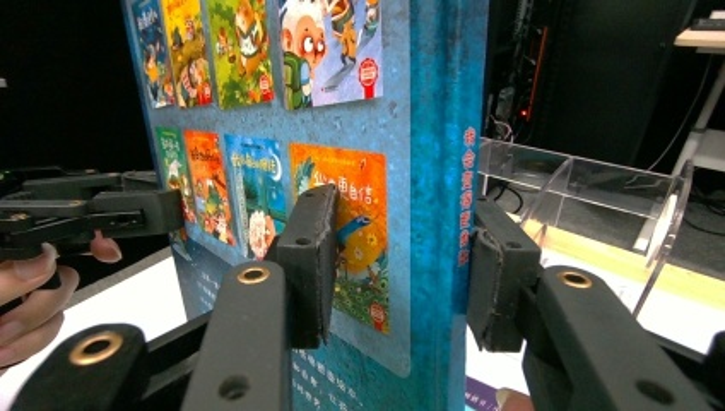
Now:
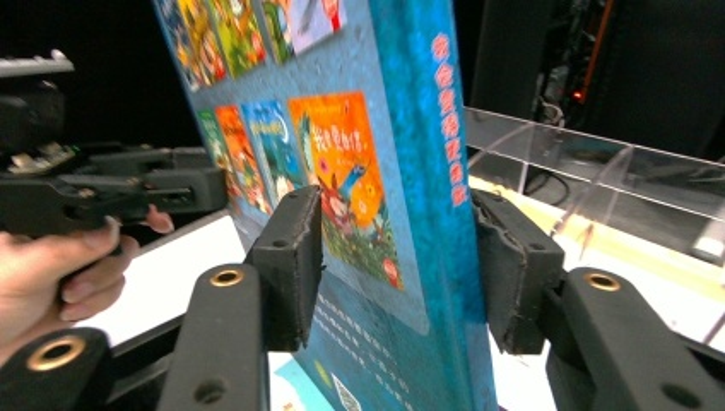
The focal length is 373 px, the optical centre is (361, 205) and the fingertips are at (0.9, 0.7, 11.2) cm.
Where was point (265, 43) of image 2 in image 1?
[277, 88]
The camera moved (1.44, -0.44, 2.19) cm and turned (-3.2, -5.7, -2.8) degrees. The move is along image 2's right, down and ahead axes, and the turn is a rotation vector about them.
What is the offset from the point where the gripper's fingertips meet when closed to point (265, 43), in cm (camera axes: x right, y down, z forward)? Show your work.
Same point in image 1: (277, 88)
Lens distortion: small
With the camera's turn undone = (277, 88) rotated by (3.2, 5.7, 2.8) degrees = (320, 64)
Parallax in x = 320 - 265 = 55 px
Pixels from centre = 320 - 361 = -41 px
Depth = (focal length · move right - pixels from centre · move ahead) / parallax = (373 · 1.44 - (-41) · 2.19) / 55 = (537.12 - (-89.79)) / 55 = 626.91 / 55 = 11.4 cm
Right of the camera = (x - centre x) · depth / focal length = (265 - 361) · 11.4 / 373 = -2.9 cm
Down from the camera = (y - centre y) · depth / focal length = (43 - 205) · 11.4 / 373 = -5.0 cm
From the fingertips = (right, down, depth) - fingertips = (-2.9, -5.0, 11.4) - (0.9, 0.7, 11.2) = (-3.8, -5.7, 0.2) cm
Between the fingers? no
